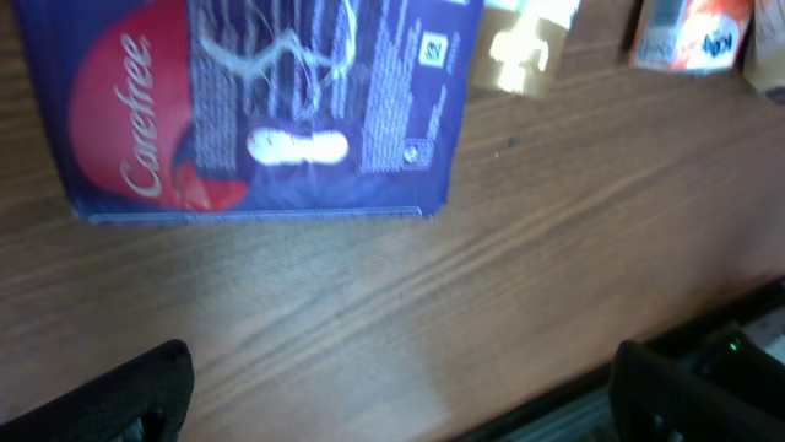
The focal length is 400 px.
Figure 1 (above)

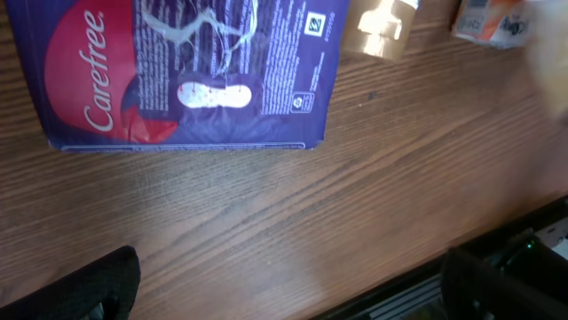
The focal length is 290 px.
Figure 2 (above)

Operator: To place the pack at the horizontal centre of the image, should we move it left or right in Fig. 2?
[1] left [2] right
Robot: 2
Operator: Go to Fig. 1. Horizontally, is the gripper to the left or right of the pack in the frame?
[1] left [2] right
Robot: 2
